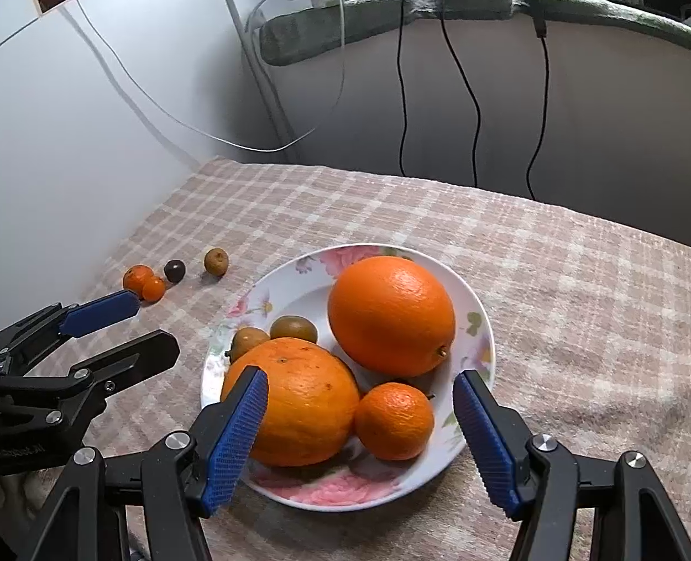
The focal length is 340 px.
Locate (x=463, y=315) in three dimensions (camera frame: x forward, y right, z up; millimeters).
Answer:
(193, 70, -21)

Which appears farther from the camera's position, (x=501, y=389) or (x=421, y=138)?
(x=421, y=138)

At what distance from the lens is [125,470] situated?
2.49 inches

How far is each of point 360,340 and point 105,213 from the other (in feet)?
1.53

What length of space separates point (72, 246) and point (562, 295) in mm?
594

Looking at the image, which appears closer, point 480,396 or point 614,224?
point 480,396

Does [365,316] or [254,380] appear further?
[365,316]

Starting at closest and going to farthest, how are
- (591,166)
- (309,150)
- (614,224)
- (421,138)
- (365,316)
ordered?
(365,316) < (614,224) < (591,166) < (421,138) < (309,150)

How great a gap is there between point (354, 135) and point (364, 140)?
0.02 metres

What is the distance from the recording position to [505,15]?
25.5cm

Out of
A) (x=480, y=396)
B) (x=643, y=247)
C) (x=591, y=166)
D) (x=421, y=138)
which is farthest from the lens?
(x=421, y=138)

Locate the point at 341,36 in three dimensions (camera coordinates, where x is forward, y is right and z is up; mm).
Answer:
(387, -8, 340)

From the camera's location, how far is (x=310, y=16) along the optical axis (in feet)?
1.29

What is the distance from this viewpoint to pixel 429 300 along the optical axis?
165 mm

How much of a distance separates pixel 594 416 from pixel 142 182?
0.61 m

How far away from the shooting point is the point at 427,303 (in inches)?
6.47

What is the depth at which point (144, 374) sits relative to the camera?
131 millimetres

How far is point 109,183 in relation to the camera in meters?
0.41

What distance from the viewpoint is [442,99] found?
38.6 cm

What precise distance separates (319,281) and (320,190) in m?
0.16

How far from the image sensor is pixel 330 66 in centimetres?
44.5

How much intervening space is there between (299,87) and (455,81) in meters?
0.28

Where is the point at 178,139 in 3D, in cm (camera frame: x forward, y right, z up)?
(48.2, -27.9, 23.4)
